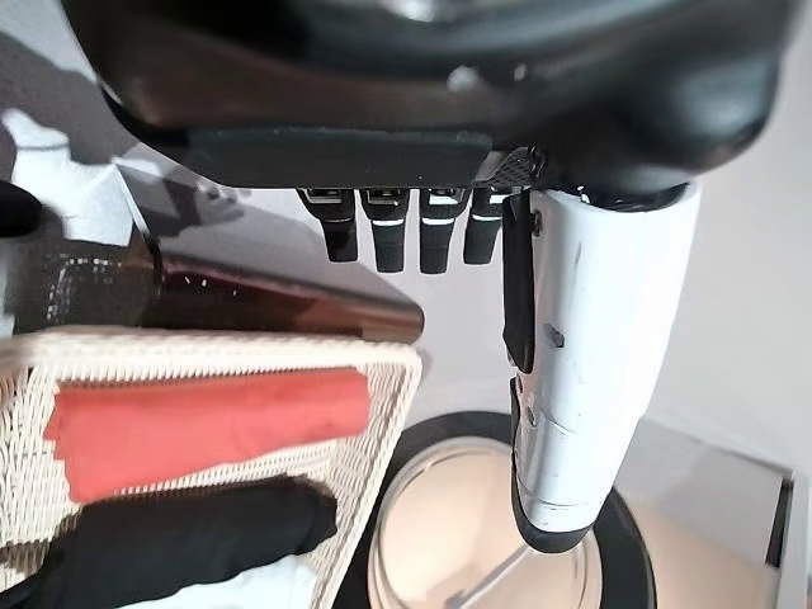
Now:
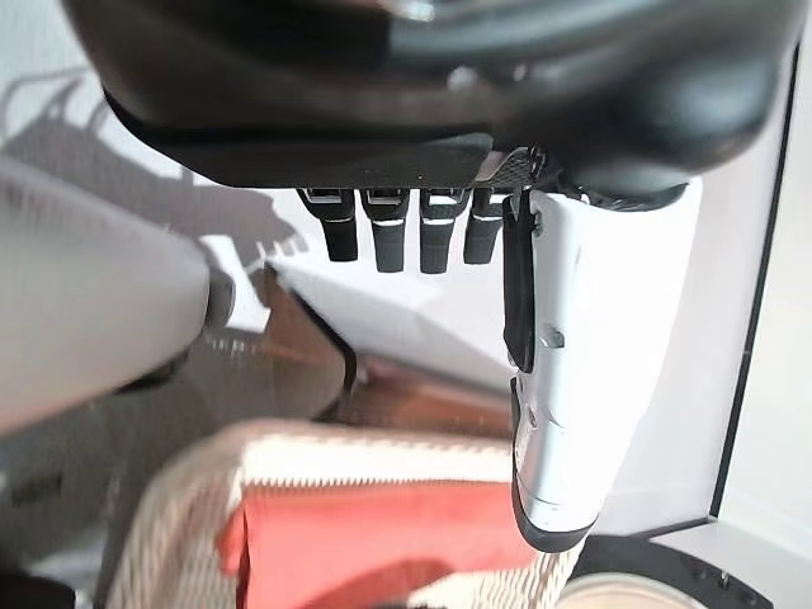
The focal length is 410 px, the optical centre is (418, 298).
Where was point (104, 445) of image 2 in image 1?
out of view
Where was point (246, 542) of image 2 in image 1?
[56, 431]
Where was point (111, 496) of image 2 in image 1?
out of view
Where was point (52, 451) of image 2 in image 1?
out of view
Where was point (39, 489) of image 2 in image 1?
out of view
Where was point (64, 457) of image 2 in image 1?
out of view
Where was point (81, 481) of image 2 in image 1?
out of view
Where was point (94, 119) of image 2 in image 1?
out of view
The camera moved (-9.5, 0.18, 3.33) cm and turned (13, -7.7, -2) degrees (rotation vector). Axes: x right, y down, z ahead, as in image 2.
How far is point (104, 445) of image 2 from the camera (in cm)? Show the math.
Same point in image 1: out of view, so can't triangulate
Depth by eye: about 45.0 cm
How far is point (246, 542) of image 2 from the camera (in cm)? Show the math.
Same point in image 1: (56, 431)
Lens distortion: small
Without the rotation = (56, 431) rotated by (-13, 7.7, 2) degrees = (110, 510)
Parallax in x = 110 - 246 = -136 px
Pixels from centre = 110 - 418 = -308 px
Depth = (focal length * move right - pixels from centre * move ahead) / parallax = (410 * (-9.5) - (-308) * 3.33) / (-136) = (-3895 - (-1025.64)) / (-136) = -2869.36 / (-136) = 21.1 cm
